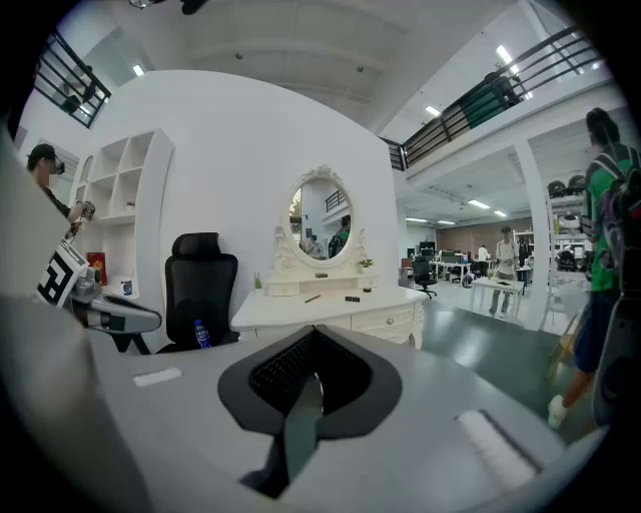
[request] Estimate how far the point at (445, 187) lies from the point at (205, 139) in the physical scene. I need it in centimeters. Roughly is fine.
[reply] about 447cm
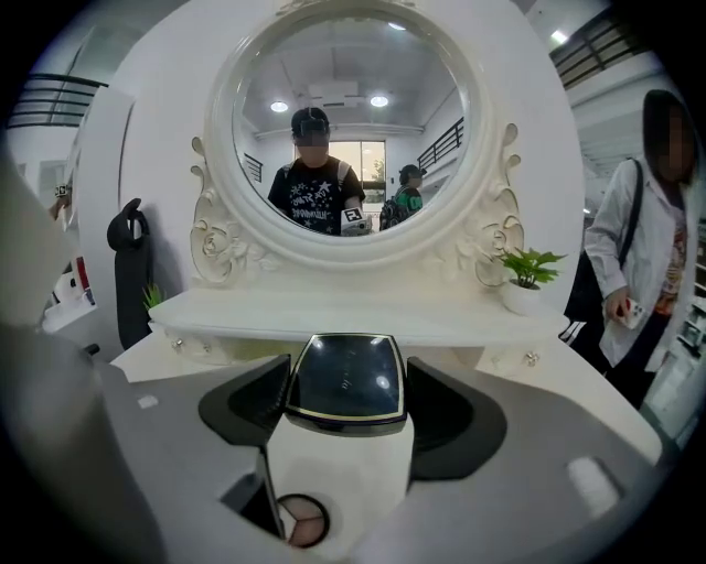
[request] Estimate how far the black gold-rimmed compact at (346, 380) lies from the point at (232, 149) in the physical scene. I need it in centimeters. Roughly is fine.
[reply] about 39cm
